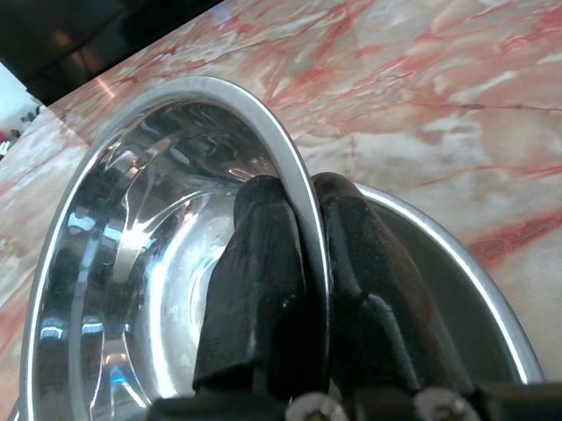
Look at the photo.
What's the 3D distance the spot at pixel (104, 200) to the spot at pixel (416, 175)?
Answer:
About 15.0 cm.
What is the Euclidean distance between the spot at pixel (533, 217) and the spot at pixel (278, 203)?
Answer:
About 12.4 cm.
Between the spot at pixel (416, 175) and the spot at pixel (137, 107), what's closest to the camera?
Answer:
The spot at pixel (137, 107).
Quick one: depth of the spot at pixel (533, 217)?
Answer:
About 14.0 cm.
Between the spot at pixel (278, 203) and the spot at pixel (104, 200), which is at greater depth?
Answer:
The spot at pixel (104, 200).
